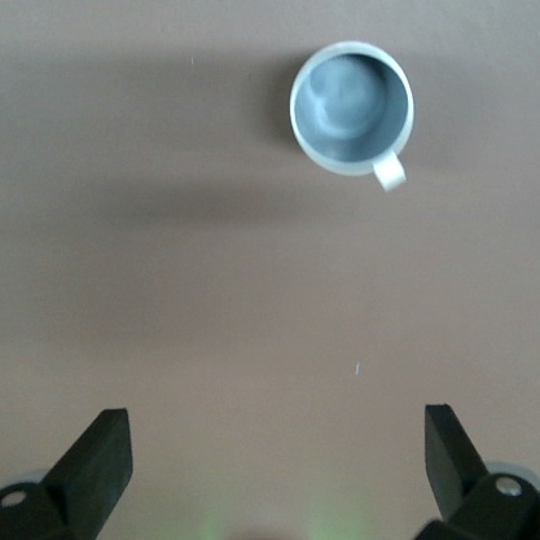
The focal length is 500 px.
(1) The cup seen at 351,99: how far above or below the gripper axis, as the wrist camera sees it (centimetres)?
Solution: up 13.8
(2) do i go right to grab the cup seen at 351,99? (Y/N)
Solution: Y
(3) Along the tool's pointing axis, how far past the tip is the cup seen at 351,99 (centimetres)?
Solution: 26.3
